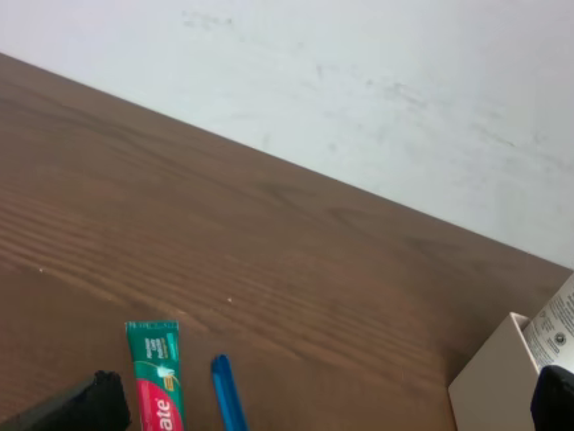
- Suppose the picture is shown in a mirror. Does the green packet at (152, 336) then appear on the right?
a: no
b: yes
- b
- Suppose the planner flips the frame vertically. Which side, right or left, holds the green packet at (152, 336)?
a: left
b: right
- a
